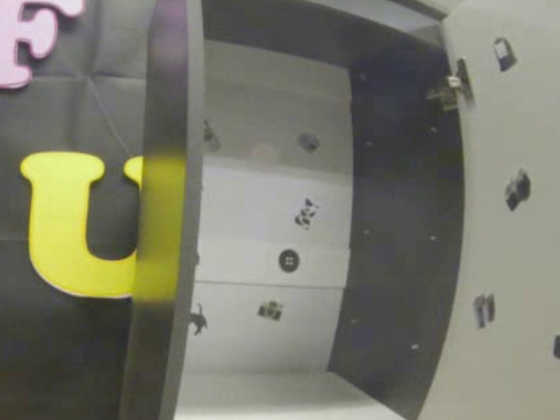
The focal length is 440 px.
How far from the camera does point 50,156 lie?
0.875 meters

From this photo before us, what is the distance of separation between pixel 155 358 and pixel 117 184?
57.9 centimetres

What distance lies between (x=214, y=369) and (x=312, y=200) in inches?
17.18

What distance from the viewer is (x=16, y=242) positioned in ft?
2.692

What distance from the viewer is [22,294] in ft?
2.685

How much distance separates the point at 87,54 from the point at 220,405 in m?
0.965

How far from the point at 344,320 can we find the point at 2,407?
862mm

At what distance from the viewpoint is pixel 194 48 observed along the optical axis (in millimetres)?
441

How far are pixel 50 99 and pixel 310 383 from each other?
3.073 ft

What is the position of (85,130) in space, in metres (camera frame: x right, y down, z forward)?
(-0.447, -0.225, 0.932)

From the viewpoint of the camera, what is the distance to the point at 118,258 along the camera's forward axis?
0.926 m

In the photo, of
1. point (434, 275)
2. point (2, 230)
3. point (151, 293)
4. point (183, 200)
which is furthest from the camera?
point (2, 230)

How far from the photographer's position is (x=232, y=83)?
843mm

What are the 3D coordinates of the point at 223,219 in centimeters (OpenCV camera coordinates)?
(-10.9, 2.1, 81.9)

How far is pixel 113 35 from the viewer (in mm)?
999

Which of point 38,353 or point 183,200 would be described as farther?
point 38,353

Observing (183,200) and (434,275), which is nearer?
(183,200)

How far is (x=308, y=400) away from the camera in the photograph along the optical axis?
0.713 metres

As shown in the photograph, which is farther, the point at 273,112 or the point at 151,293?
the point at 273,112

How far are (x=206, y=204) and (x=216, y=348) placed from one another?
321mm

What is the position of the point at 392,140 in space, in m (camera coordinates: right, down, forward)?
(0.231, -0.151, 0.815)

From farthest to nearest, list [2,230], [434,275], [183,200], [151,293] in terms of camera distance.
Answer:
[2,230] > [434,275] > [151,293] > [183,200]

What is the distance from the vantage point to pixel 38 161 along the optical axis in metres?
0.862
